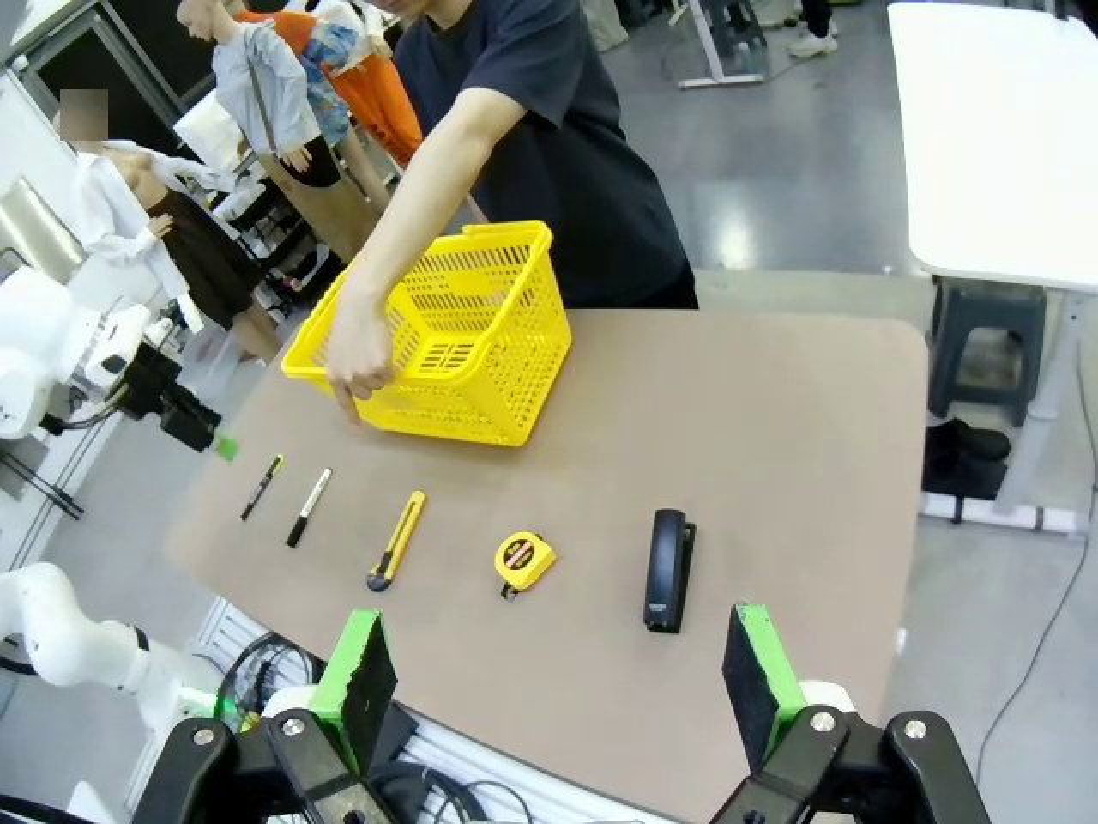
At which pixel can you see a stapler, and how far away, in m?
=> (668, 570), 0.574 metres
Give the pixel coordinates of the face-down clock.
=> This photo doesn't show any face-down clock.
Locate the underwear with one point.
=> I can't find the underwear in this picture.
